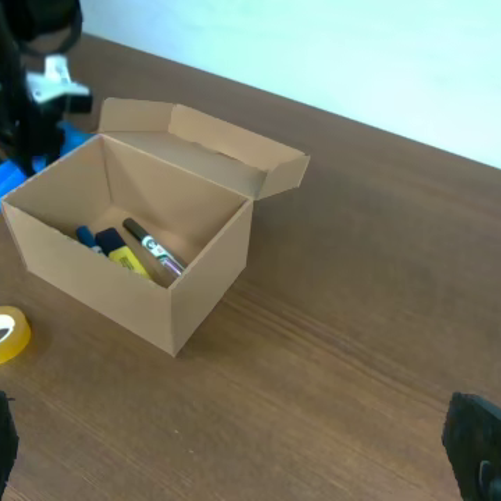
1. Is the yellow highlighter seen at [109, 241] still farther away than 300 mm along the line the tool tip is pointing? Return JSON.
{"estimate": true}
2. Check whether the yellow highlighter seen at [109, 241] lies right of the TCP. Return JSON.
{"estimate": false}
